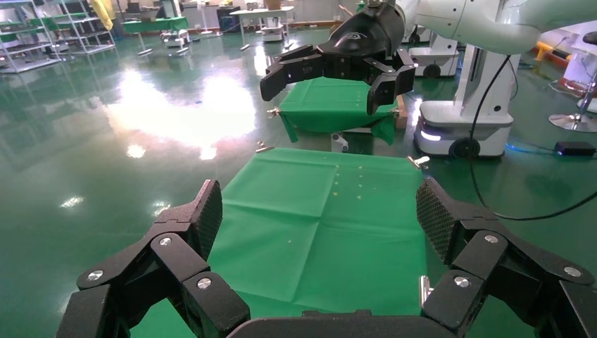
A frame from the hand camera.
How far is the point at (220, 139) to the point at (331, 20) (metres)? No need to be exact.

4.9 m

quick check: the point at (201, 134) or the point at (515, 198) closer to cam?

the point at (515, 198)

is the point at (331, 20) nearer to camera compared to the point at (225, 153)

no

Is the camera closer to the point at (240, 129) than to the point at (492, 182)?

no

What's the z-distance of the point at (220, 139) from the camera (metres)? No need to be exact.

2.6 m

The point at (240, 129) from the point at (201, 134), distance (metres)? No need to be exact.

0.3 m

